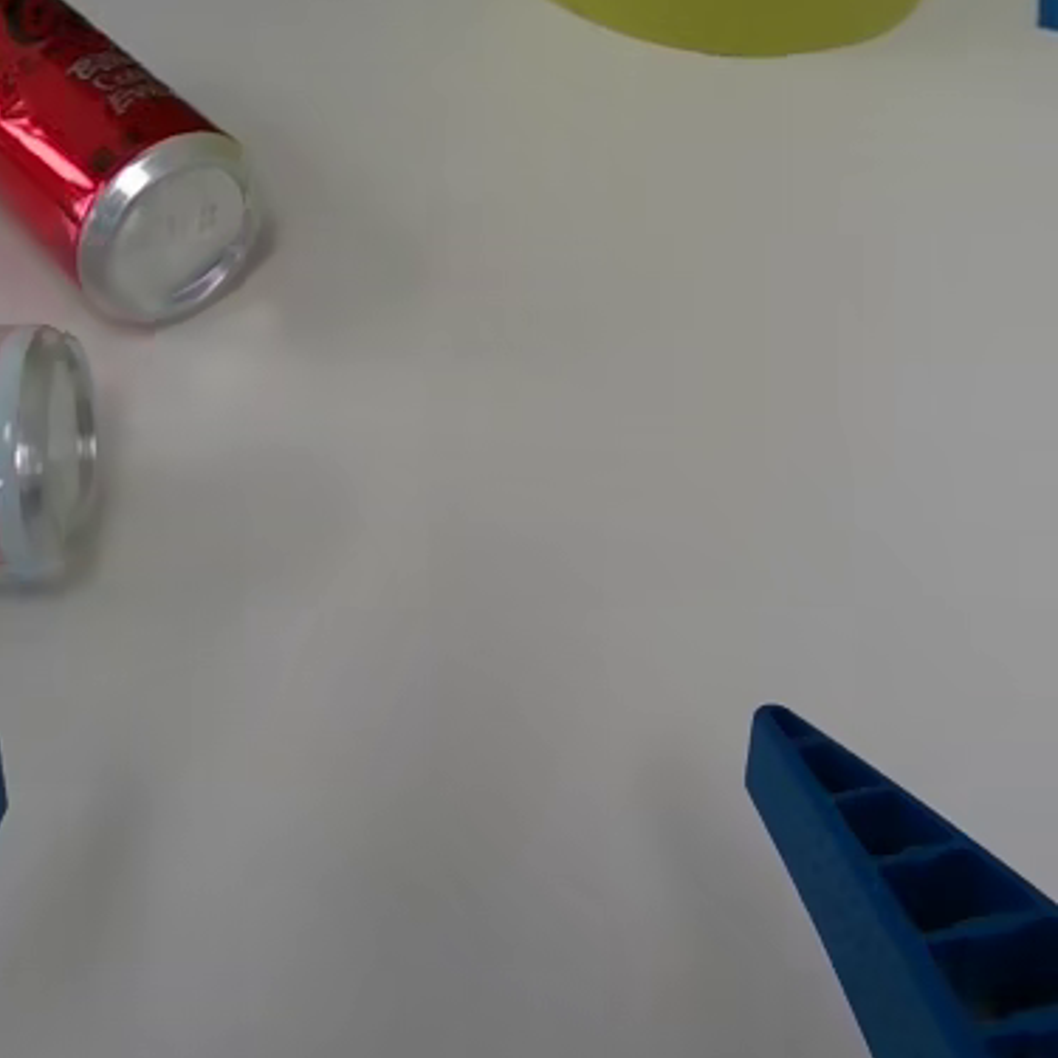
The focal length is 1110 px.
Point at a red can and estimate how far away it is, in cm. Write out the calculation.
Position in the image: (142, 204)
Edge pixels: (5, 202), (140, 66)
Span in the image = sqrt((140 - 5)^2 + (202 - 66)^2) = 192 px
Actual span ≈ 4.6 cm
Depth = focal length * actual span / span in the image = 1110 * 4.6 / 192 = 26.6 cm
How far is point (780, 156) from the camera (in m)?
0.324
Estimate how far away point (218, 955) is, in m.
0.199
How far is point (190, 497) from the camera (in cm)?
25.6
